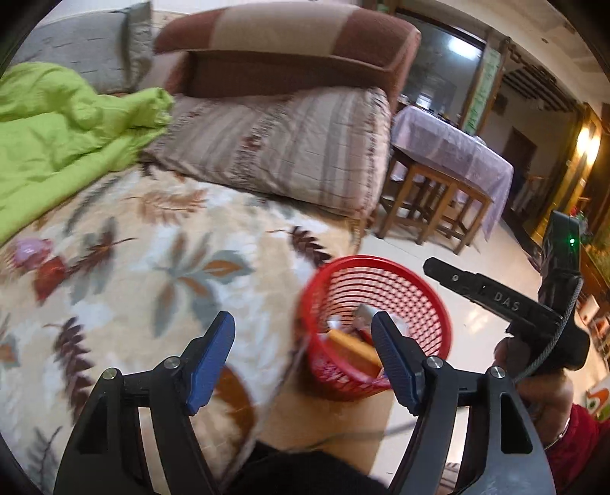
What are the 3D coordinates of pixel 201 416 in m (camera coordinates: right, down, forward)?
(-0.094, 0.150, 0.162)

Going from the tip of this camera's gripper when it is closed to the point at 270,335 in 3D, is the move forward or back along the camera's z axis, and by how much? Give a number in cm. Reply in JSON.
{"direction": "forward", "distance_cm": 12.2}

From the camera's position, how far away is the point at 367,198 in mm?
420

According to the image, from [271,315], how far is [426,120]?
64.95 inches

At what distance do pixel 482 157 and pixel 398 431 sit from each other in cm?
170.5

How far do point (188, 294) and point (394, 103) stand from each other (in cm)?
64.5

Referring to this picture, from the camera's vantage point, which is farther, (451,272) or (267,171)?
(267,171)

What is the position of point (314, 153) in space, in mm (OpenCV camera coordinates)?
(20, -191, 418)

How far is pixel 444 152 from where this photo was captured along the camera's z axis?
4.321 feet

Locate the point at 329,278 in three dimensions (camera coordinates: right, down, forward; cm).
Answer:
(3.6, 3.5, 32.9)

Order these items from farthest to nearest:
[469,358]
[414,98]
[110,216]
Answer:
[414,98], [469,358], [110,216]

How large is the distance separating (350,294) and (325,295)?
0.062m

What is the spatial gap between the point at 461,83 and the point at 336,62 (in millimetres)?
3156

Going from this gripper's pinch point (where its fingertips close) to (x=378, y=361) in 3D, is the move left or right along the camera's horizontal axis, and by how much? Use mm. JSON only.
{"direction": "right", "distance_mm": 101}

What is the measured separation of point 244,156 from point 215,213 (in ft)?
0.510

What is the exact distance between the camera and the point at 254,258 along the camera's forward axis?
320 mm

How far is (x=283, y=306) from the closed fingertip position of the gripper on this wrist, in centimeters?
15.7

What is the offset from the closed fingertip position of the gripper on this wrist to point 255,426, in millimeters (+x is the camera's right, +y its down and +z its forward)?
(-50, 143, 59)

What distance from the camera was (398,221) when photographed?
4.225ft

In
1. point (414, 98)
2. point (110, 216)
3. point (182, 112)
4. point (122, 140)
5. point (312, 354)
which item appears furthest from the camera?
point (414, 98)

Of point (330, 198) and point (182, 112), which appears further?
point (182, 112)

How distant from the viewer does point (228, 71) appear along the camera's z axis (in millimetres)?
557

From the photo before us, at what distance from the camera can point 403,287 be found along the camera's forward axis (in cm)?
35.3

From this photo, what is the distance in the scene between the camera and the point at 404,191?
1.085m

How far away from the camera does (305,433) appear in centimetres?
28.9

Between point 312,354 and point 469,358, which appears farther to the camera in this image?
point 469,358

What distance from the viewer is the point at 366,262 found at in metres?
0.354
